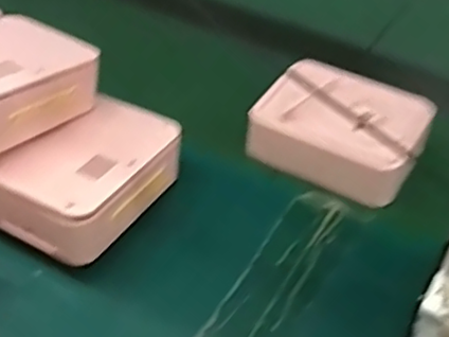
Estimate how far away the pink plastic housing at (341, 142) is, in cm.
56.1
